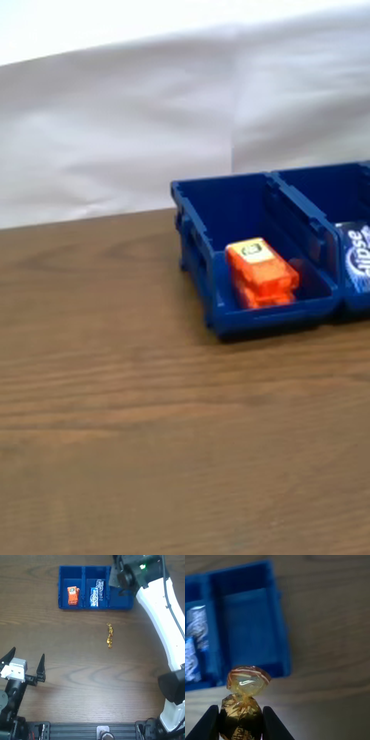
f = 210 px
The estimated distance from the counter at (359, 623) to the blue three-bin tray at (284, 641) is 17.0 cm.
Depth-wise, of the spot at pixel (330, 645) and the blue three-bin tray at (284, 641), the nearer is the blue three-bin tray at (284, 641).
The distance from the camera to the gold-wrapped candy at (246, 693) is 9.0 cm.
